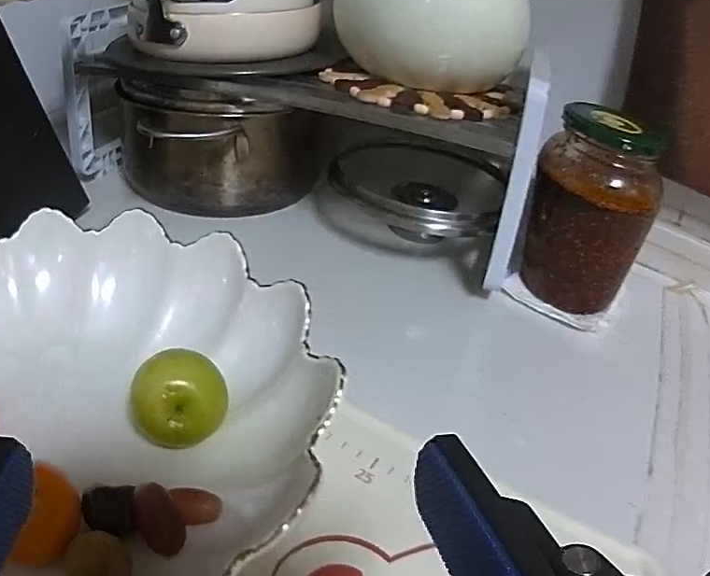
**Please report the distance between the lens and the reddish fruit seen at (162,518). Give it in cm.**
21.6cm.

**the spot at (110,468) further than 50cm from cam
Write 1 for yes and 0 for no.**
0

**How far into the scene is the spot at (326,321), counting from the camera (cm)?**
39.5cm.

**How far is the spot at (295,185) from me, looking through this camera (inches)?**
20.1in.

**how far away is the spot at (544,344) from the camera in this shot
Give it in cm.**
40.8cm.

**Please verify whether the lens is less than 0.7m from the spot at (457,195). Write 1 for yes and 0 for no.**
1

